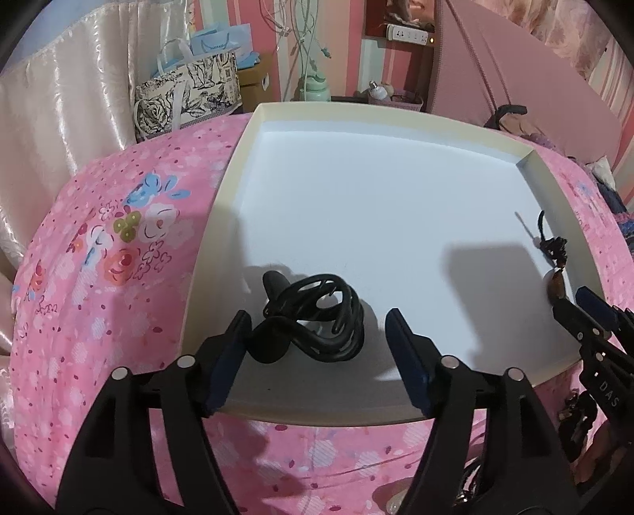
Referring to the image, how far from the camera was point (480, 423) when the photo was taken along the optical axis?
0.095 metres

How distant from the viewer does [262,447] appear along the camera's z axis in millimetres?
96

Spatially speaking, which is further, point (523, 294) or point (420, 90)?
point (420, 90)

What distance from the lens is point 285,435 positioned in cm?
10.0

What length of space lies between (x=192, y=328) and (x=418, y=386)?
10.0 cm

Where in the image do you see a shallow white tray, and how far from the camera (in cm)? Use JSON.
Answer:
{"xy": [396, 119], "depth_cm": 20.2}

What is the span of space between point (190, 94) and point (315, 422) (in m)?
0.541

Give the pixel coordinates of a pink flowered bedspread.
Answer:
(99, 277)

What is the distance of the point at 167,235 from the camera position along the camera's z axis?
159mm

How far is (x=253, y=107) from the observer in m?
0.546

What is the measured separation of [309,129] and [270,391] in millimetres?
218

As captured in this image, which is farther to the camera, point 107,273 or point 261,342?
point 107,273

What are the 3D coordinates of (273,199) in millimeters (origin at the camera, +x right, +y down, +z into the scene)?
(-32, -39, 176)

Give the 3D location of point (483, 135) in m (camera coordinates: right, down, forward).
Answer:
(0.181, -0.127, 0.199)

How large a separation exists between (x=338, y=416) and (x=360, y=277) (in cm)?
8.1

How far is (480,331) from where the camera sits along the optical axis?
0.411 feet

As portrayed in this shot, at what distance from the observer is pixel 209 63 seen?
0.338 metres

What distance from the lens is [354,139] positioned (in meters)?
0.213

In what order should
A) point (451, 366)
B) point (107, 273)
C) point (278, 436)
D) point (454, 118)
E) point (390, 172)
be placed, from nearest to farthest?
1. point (451, 366)
2. point (278, 436)
3. point (107, 273)
4. point (390, 172)
5. point (454, 118)
